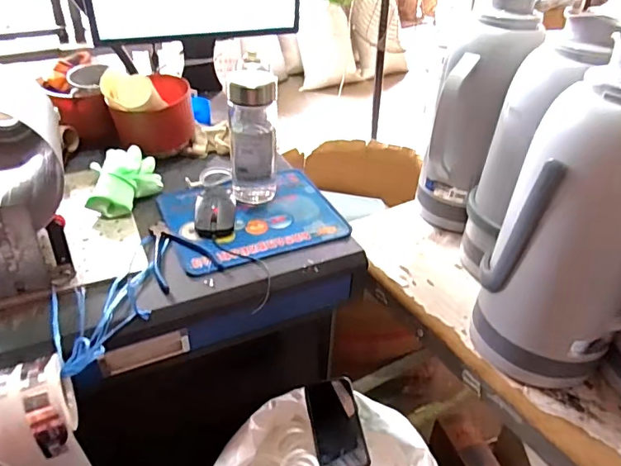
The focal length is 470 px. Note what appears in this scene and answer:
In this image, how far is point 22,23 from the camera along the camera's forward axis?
5.886ft

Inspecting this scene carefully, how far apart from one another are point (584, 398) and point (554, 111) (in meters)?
0.354

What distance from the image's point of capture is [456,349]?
25.69 inches

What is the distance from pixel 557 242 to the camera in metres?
0.506

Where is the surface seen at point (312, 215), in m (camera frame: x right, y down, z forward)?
(0.003, -0.028, 0.756)

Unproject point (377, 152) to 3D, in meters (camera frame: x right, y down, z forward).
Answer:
(0.216, -0.259, 1.526)

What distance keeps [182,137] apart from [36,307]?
0.429 metres

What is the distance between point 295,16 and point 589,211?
2.702ft

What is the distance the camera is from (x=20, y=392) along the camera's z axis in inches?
18.79

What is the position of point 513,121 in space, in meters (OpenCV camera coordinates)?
(0.277, -0.153, 0.648)

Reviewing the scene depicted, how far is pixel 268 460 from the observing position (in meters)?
0.804

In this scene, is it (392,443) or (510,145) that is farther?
(392,443)

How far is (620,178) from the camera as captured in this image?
448 mm

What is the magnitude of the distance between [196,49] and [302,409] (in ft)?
2.604

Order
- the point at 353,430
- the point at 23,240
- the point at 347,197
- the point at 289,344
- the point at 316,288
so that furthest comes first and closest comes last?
the point at 347,197 → the point at 289,344 → the point at 353,430 → the point at 316,288 → the point at 23,240

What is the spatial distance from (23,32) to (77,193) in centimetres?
142.2

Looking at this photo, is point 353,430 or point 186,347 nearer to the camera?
point 186,347

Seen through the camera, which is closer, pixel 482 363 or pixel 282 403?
pixel 482 363

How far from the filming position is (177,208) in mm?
765

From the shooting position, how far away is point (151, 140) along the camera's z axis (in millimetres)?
848

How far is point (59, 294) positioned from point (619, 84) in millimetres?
665

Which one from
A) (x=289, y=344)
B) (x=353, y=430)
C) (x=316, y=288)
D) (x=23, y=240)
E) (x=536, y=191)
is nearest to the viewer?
(x=536, y=191)

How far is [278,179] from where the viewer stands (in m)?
0.837
